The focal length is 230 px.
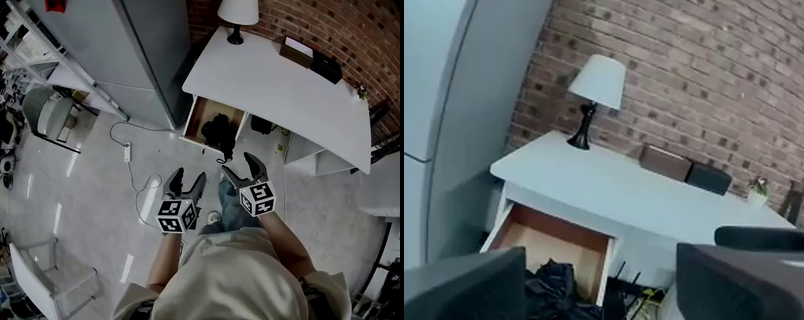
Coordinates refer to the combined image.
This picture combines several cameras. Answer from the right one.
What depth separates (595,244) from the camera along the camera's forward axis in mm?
677

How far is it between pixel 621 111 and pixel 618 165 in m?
0.289

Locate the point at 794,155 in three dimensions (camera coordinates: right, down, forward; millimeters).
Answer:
(1071, -5, 1067)

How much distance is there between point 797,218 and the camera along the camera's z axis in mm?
1004

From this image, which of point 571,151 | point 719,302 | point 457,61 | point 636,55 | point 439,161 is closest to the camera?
point 719,302

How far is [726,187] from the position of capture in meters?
0.966

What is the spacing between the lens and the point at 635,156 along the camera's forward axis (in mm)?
1080

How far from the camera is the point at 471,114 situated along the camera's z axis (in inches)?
24.73

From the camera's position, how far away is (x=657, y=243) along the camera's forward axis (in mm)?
1092

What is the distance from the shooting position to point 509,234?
2.065 ft

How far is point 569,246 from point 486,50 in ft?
2.025

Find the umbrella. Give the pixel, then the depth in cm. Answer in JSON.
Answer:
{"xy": [556, 302], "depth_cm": 44.0}

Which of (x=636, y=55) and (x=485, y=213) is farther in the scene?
(x=485, y=213)

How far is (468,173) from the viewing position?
0.755 meters

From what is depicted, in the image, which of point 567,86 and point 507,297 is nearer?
point 507,297

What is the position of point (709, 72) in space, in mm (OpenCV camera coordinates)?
(498, -411, 969)

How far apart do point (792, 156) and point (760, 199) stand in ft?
1.250

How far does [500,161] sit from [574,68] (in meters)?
0.634
